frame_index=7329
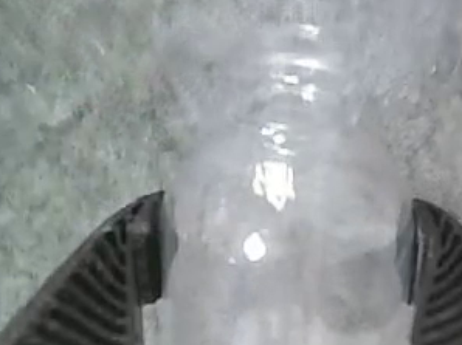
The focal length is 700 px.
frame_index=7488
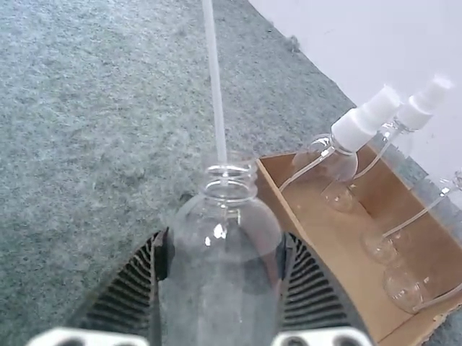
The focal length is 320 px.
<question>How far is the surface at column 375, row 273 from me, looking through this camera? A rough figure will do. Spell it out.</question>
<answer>Twelve inches</answer>
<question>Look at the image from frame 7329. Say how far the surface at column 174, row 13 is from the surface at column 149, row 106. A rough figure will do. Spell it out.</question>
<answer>One inch</answer>
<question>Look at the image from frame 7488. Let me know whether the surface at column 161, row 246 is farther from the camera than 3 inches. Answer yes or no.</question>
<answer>Yes</answer>
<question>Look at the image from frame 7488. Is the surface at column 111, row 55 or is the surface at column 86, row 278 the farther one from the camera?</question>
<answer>The surface at column 111, row 55</answer>
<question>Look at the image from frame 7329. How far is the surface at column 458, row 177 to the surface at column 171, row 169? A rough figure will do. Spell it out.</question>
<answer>Three inches</answer>
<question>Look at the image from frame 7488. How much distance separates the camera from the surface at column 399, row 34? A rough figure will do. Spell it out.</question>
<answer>Eighteen inches</answer>
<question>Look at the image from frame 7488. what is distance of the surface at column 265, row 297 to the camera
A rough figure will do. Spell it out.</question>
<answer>Five inches</answer>
